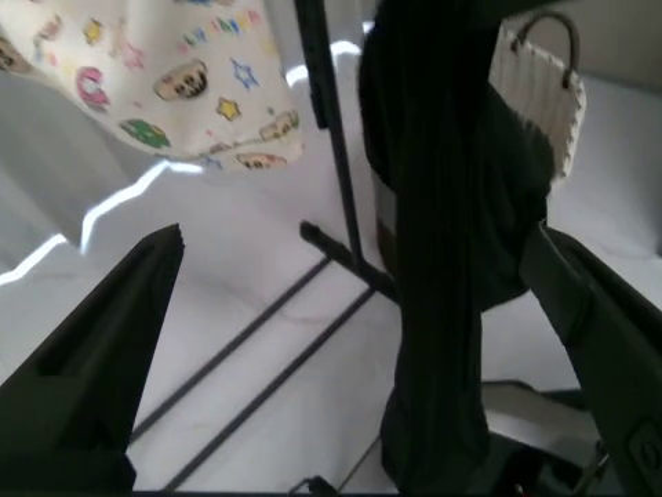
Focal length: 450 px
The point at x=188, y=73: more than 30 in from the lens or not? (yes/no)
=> No
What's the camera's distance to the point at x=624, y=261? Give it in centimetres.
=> 102.9 cm
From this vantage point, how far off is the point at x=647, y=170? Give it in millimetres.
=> 1170 mm
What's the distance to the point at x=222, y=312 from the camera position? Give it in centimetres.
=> 108.1 cm
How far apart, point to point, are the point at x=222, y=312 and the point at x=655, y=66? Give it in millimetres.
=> 1386 mm
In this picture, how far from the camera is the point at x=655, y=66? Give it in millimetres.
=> 1307 mm
